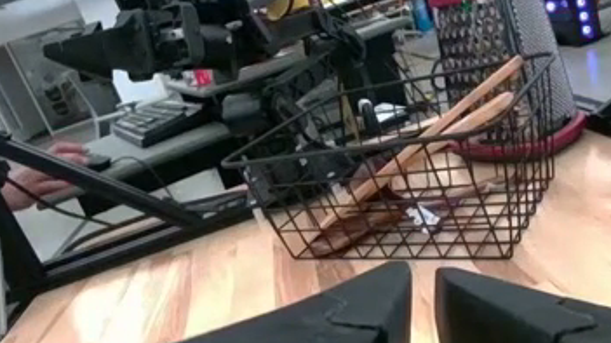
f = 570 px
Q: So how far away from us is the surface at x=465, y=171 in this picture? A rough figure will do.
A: About 664 mm.
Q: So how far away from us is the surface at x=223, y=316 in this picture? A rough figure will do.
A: About 539 mm.
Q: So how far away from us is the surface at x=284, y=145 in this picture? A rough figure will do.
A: About 757 mm.
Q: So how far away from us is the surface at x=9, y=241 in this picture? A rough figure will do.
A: About 766 mm.
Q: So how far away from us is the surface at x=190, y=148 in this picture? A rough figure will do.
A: About 1085 mm.
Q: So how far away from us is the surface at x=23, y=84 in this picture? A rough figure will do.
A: About 5317 mm.
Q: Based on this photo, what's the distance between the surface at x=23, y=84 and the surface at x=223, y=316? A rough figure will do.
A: About 5407 mm.
